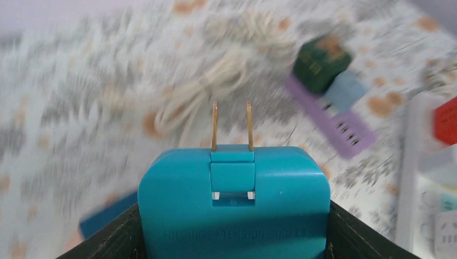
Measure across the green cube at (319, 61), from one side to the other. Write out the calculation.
Physical size ≈ 6.2 cm
Edges: (302, 45), (335, 76)
Size in the image = √((335 − 302)² + (76 − 45)²) = 45 px
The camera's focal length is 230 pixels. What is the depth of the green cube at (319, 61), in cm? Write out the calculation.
Depth = focal length × physical size / size in the image = 230 × 6.2 / 45 = 31.7 cm
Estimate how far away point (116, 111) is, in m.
0.345
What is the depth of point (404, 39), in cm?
48.2
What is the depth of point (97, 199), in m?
0.286
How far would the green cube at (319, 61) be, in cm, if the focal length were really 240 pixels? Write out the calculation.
Depth = focal length × physical size / size in the image = 240 × 6.2 / 45 = 33.1 cm
